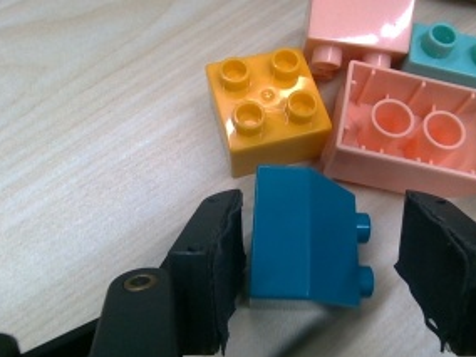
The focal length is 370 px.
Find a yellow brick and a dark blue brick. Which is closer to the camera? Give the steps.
Yellow brick: at (267, 108), depth: about 10.9 cm
Dark blue brick: at (302, 235), depth: about 8.1 cm
Compare the depths: 8.1 < 10.9
Answer: dark blue brick
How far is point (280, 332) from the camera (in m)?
0.10
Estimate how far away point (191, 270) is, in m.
0.07
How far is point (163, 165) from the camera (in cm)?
12.0
